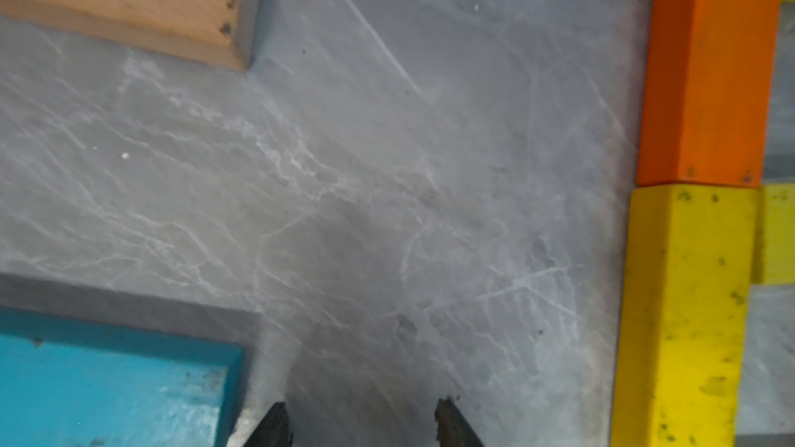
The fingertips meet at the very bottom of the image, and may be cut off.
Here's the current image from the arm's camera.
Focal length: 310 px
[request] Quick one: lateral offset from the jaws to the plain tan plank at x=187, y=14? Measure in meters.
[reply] left: 0.045 meters
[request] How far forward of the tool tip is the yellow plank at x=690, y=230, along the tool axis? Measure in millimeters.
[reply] 23 millimeters
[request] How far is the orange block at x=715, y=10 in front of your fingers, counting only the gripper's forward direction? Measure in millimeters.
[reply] 48 millimeters
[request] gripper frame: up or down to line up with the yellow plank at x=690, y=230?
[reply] up
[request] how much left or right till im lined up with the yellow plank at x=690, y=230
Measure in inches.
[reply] right: 3.8 inches
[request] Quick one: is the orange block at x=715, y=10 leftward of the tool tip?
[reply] no
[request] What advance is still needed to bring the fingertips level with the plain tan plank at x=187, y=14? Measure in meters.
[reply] 0.030 meters
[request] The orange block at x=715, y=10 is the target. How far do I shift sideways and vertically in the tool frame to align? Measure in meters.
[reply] right: 0.102 meters; up: 0.104 meters
